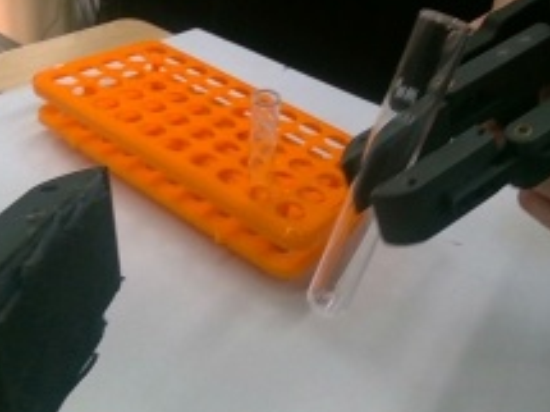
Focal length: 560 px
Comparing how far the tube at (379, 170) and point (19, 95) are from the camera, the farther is point (19, 95).
